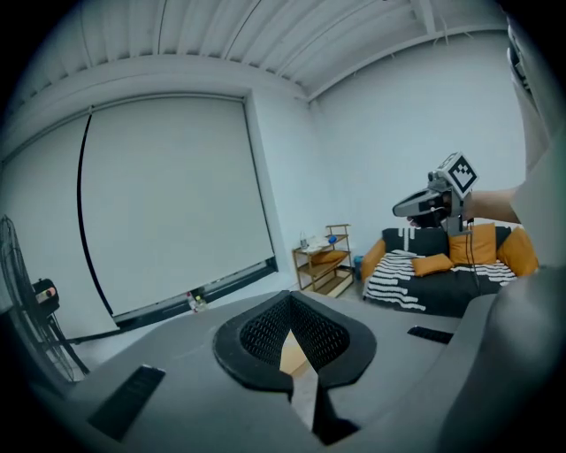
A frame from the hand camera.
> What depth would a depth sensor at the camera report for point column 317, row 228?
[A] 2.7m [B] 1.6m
[B] 1.6m
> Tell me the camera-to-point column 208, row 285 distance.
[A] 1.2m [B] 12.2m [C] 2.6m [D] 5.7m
[A] 1.2m
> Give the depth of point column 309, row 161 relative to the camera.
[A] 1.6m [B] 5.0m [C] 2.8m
[A] 1.6m
